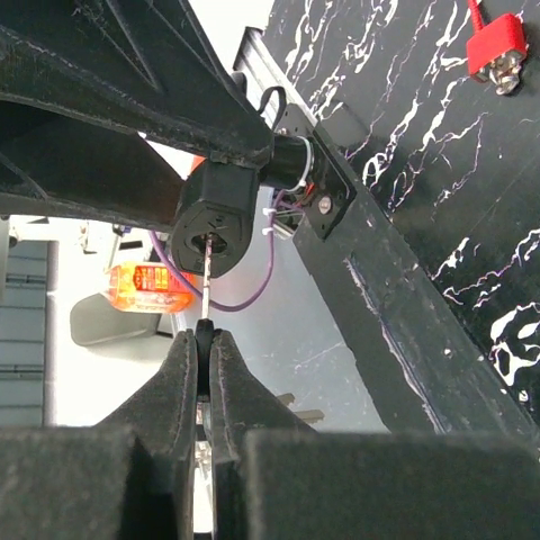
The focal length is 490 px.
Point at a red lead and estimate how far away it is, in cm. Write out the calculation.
Location: (497, 42)
Edge pixels: (467, 47), (526, 48)
Span in pixels = √((526 − 467)² + (48 − 47)²) = 59 px
Actual span ≈ 3.8 cm
Distance = focal length × actual span ÷ span in pixels = 490 × 3.8 ÷ 59 = 31.6 cm
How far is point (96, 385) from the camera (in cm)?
250.2
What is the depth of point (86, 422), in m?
2.364
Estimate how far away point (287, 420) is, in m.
0.081
